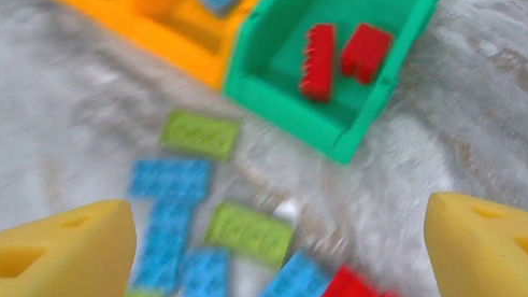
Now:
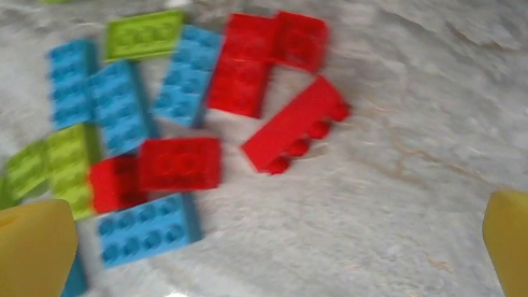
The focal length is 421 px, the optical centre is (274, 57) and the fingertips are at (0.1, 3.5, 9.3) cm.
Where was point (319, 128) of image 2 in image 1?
out of view
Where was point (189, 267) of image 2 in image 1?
out of view
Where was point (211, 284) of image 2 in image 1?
out of view
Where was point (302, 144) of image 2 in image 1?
out of view
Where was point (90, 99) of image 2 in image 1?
[180, 274]
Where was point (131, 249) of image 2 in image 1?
out of view
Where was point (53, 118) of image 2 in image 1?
[137, 275]
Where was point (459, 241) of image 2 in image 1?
out of view
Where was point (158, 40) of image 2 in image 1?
[261, 247]
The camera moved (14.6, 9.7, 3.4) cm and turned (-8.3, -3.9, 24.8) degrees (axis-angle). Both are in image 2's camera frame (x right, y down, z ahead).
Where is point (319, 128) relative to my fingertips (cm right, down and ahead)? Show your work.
Same point in image 1: out of view, so can't triangulate
Depth by eye ≈ 23.7 cm
Right of the camera = (x - centre x) * depth / focal length = (319 - 274) * 23.7 / 421 = 2.5 cm
Down from the camera = (y - centre y) * depth / focal length = (128 - 57) * 23.7 / 421 = 4.0 cm
Offset = (right, down, depth) - fingertips = (2.5, 4.0, 23.7) - (0.1, 3.5, 9.3) = (2.4, 0.5, 14.4) cm
Between the fingers? no
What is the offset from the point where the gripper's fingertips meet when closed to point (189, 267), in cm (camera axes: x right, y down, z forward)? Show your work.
Same point in image 1: out of view, so can't triangulate
Depth by eye ≈ 26.6 cm
Right of the camera = (x - centre x) * depth / focal length = (189 - 274) * 26.6 / 421 = -5.4 cm
Down from the camera = (y - centre y) * depth / focal length = (267 - 57) * 26.6 / 421 = 13.3 cm
Offset = (right, down, depth) - fingertips = (-5.4, 13.3, 26.6) - (0.1, 3.5, 9.3) = (-5.5, 9.8, 17.3) cm
Between the fingers? no
